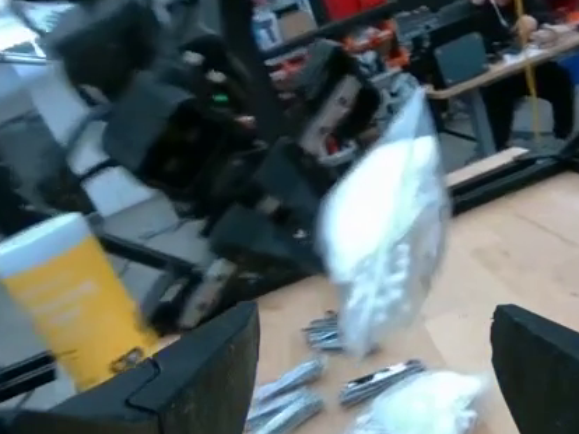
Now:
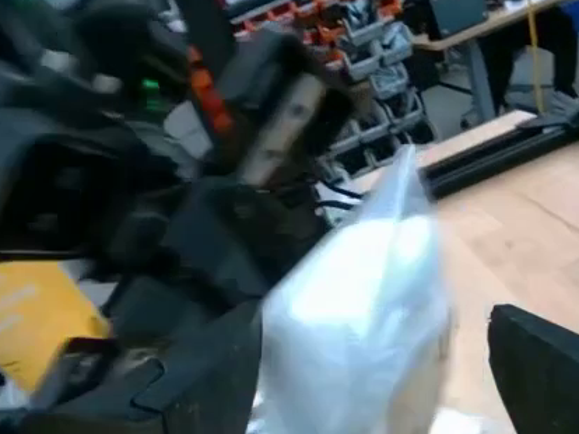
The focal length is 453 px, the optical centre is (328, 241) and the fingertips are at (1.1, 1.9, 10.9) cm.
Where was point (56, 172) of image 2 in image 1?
[187, 129]
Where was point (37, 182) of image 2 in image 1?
[176, 134]
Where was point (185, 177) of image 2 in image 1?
[260, 145]
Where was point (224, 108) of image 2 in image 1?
[293, 95]
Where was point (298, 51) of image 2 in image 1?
[344, 59]
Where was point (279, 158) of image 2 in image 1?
[329, 134]
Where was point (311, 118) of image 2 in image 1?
[349, 108]
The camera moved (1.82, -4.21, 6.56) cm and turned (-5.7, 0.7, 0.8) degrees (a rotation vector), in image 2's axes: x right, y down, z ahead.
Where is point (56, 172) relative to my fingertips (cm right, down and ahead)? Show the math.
Same point in image 1: (187, 129)
Lens distortion: small
Corrected for the turn = (187, 129) rotated by (5.7, -0.7, -0.8) degrees = (175, 81)
Shift in x = 175 − 56 = 119 px
Pixels from centre = 175 − 328 = -153 px
Depth = (focal length × move right − pixels from centre × move ahead) ÷ shift = (453 × 1.82 − (-153) × 6.56) ÷ 119 = (824.46 − (-1003.68)) ÷ 119 = 1828.14 ÷ 119 = 15.4 cm
Right of the camera = (x − centre x) × depth ÷ focal length = (56 − 328) × 15.4 ÷ 453 = -9.2 cm
Down from the camera = (y − centre y) × depth ÷ focal length = (172 − 241) × 15.4 ÷ 453 = -2.3 cm
Offset = (right, down, depth) − fingertips = (-9.2, -2.3, 15.4) − (1.1, 1.9, 10.9) = (-10.3, -4.2, 4.5) cm
Is that point where the fingertips would close? no
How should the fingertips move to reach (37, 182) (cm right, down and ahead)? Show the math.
Same point in image 1: (176, 134)
Lens distortion: small
Corrected for the turn = (176, 134) rotated by (5.7, -0.7, -0.8) degrees = (163, 87)
Shift in x = 163 − 37 = 126 px
Pixels from centre = 163 − 328 = -165 px
Depth = (focal length × move right − pixels from centre × move ahead) ÷ shift = (453 × 1.82 − (-165) × 6.56) ÷ 126 = (824.46 − (-1082.4)) ÷ 126 = 1906.86 ÷ 126 = 15.1 cm
Right of the camera = (x − centre x) × depth ÷ focal length = (37 − 328) × 15.1 ÷ 453 = -9.7 cm
Down from the camera = (y − centre y) × depth ÷ focal length = (182 − 241) × 15.1 ÷ 453 = -2.0 cm
Offset = (right, down, depth) − fingertips = (-9.7, -2.0, 15.1) − (1.1, 1.9, 10.9) = (-10.8, -3.9, 4.2) cm
Is that point where the fingertips would close? no
